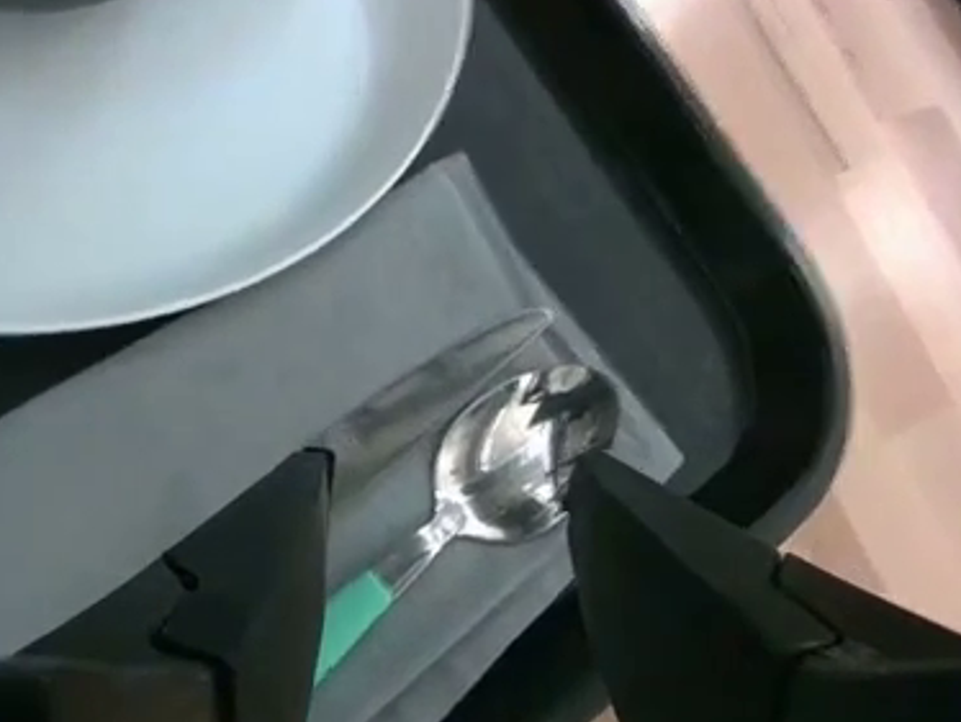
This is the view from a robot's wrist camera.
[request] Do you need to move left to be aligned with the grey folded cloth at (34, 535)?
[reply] Yes
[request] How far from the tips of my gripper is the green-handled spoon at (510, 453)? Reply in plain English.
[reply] It's 127 mm.
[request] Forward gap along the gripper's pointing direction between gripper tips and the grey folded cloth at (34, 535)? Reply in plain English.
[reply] Roughly 66 mm ahead of the tips.
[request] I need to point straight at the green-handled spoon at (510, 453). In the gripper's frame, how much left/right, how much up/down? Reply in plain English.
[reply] You'd move 23 mm right and 53 mm down.
